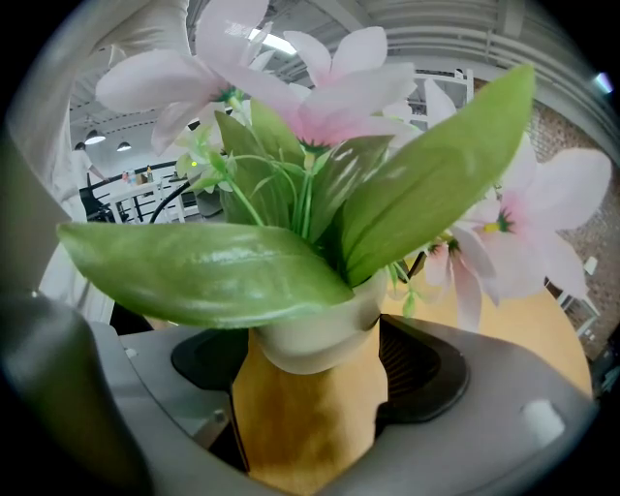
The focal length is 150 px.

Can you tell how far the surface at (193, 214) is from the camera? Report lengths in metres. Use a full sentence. In camera coordinates, the surface at (193, 214) has a depth of 2.13 m.
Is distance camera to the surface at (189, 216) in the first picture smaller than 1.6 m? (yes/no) No
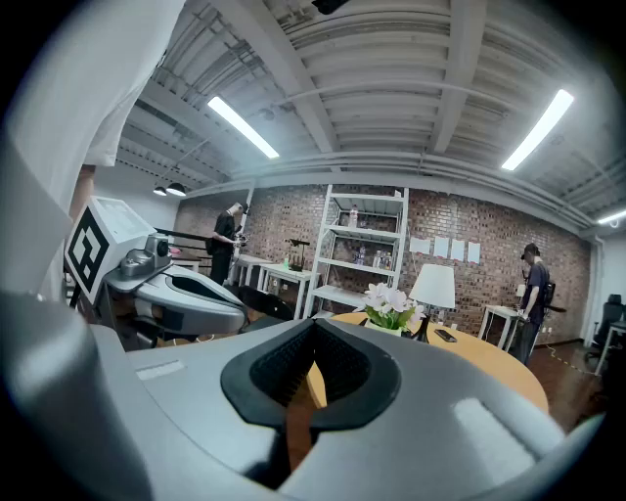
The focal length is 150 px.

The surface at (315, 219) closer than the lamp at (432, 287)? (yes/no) No
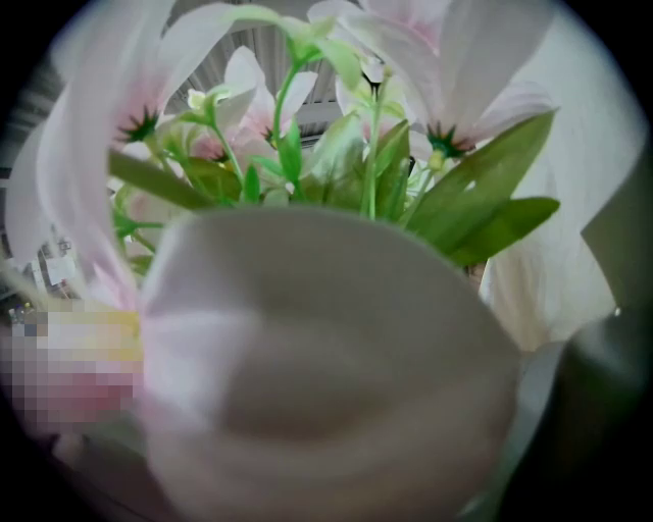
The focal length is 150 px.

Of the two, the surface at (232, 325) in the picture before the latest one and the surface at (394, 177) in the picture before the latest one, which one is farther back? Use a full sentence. Between the surface at (232, 325) in the picture before the latest one and the surface at (394, 177) in the picture before the latest one, the more distant from the lens is the surface at (394, 177) in the picture before the latest one.
